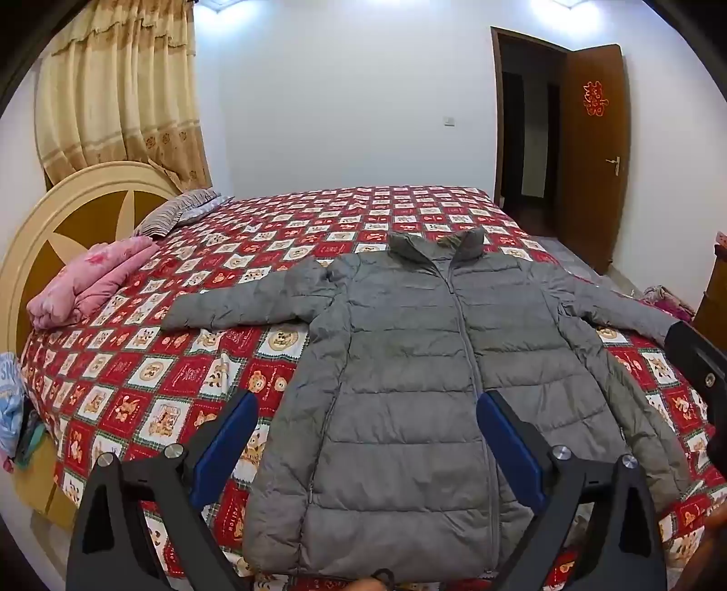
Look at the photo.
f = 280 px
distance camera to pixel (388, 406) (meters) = 0.30
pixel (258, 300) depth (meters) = 0.49
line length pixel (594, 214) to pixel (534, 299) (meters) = 2.22
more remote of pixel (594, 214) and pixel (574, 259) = pixel (574, 259)
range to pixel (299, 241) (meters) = 0.82
